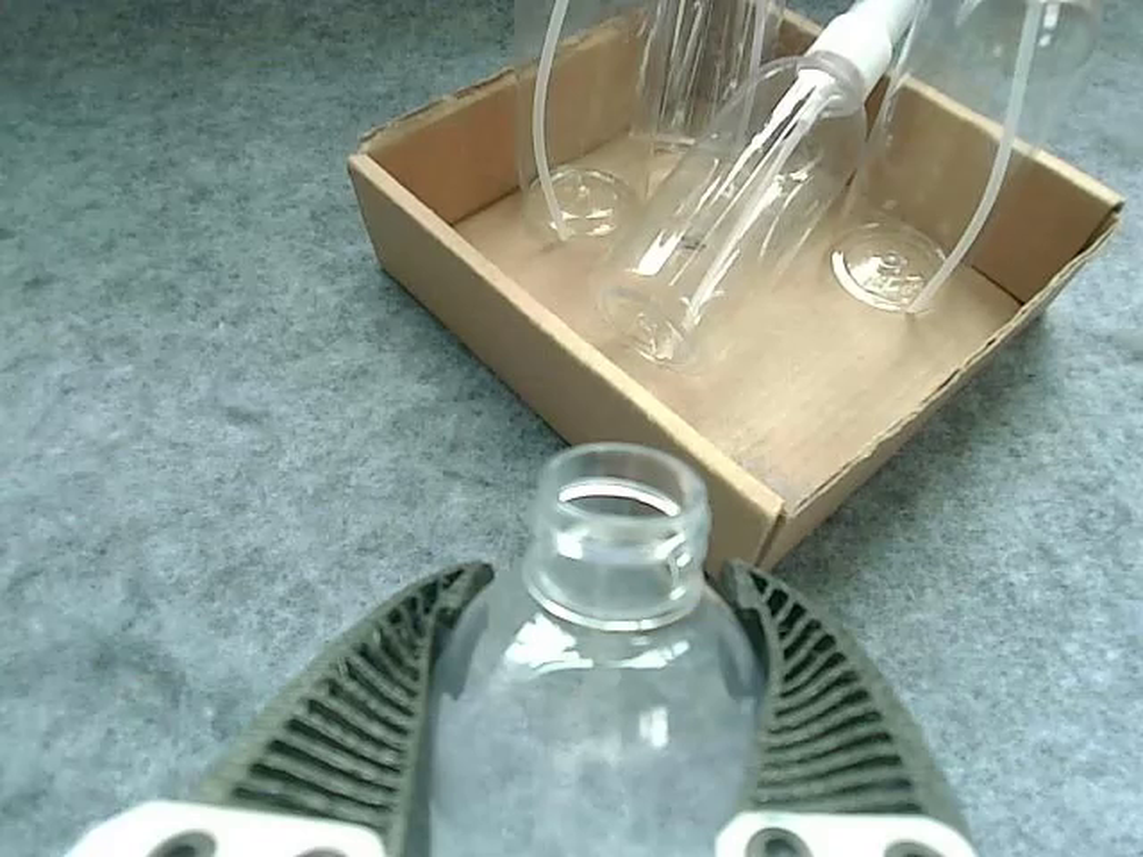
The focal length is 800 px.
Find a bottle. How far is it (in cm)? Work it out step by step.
Location: (597, 679)
Edges: (443, 650), (752, 650)
Size in pixels = 752 - 443 = 309 px
True size ≈ 4.1 cm
Depth = focal length * true size / size in pixels = 800 * 4.1 / 309 = 10.6 cm
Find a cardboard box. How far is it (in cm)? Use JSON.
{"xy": [783, 429], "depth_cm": 22.3}
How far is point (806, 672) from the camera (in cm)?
9.8
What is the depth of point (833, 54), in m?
0.236
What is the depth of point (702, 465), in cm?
16.9
